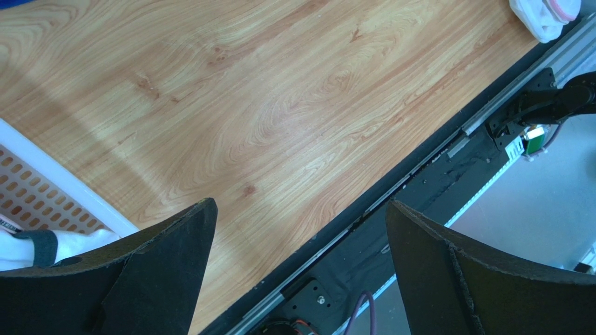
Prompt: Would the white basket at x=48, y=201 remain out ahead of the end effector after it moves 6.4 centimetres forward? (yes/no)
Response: yes

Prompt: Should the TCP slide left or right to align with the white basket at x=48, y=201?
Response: Left, no doubt.

